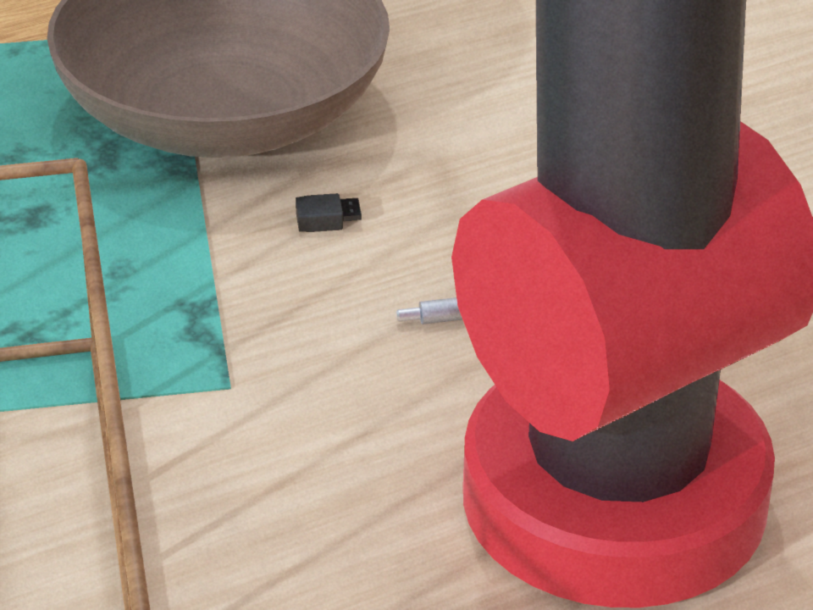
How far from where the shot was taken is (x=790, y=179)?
81.2cm

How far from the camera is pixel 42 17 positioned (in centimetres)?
282.7

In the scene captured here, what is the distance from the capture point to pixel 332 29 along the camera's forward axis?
1.144 metres

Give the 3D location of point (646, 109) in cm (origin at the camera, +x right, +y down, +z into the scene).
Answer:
(8.1, -6.5, 75.2)

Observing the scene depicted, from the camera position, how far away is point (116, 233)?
1.042 metres

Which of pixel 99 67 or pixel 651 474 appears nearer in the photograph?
pixel 651 474

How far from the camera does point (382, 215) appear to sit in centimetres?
105.7

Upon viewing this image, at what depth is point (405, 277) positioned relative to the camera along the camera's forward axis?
1020 millimetres

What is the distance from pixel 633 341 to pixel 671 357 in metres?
0.021

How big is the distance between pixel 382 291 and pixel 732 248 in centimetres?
25.0

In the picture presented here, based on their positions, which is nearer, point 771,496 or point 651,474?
point 651,474

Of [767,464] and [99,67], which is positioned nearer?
[767,464]

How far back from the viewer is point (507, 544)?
0.861 metres

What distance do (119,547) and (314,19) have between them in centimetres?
37.5

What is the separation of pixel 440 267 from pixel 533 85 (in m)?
0.161

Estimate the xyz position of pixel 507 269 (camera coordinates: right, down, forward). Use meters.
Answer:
(0.036, -0.013, 0.806)

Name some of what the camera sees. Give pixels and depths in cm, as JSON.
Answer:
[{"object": "bowl", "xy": [218, 68], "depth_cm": 114.6}]

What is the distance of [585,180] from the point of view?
774 mm
